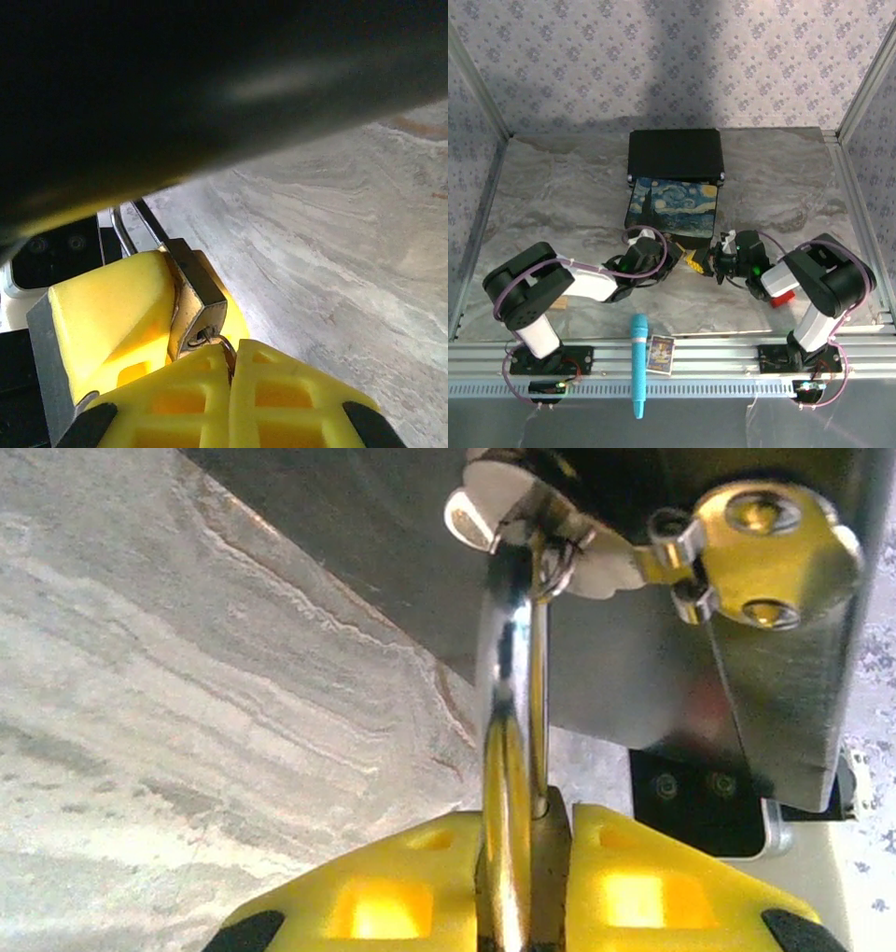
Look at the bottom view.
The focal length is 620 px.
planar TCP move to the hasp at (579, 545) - right 7 mm, then up 49 mm
